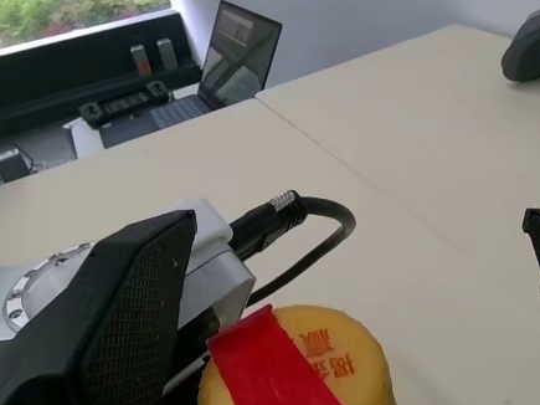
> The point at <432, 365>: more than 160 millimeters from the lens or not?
yes
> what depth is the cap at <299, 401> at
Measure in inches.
That's 3.9 inches.
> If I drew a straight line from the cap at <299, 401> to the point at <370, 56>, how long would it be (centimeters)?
approx 73.7 centimeters
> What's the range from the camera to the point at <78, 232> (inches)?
The depth is 19.9 inches.
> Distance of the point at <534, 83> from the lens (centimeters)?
Approximately 57.1 centimeters.
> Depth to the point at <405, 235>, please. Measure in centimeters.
It's about 39.8 centimeters away.
